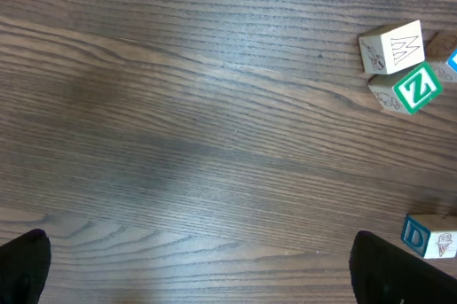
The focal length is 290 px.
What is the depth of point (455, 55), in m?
0.211
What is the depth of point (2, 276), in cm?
6.8
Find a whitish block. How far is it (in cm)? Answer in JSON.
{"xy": [391, 45], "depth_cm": 20.6}
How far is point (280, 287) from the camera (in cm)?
30.2
